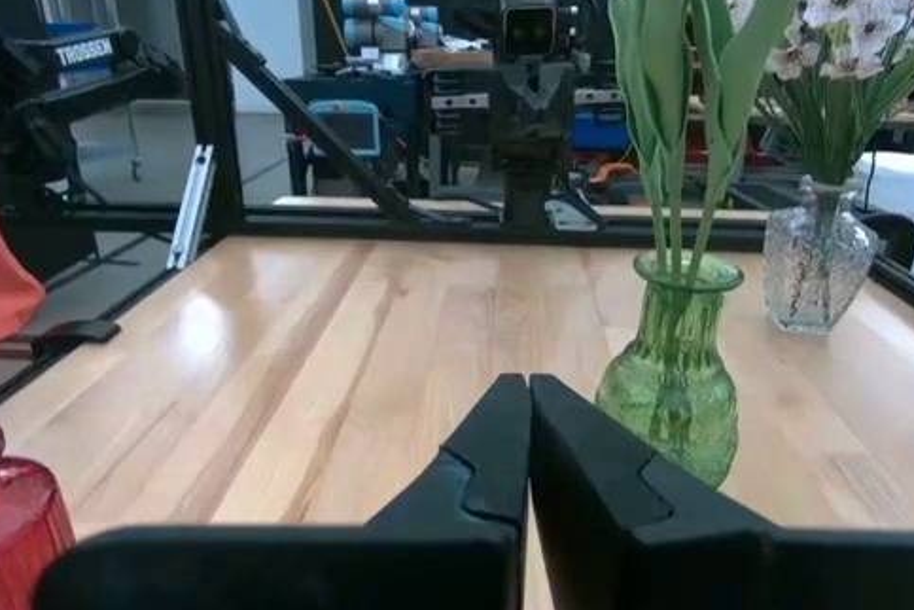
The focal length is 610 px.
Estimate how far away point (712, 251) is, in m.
0.712
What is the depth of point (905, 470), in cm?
35.7
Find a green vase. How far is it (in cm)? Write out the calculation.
Location: (665, 393)
Endpoints: (609, 366), (726, 370)
Size in pixels = √((726 - 609)² + (370 - 366)²) = 117 px
Real size ≈ 5.6 cm
Depth = focal length · real size / size in pixels = 610 · 5.6 / 117 = 29.2 cm
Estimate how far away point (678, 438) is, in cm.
28.7
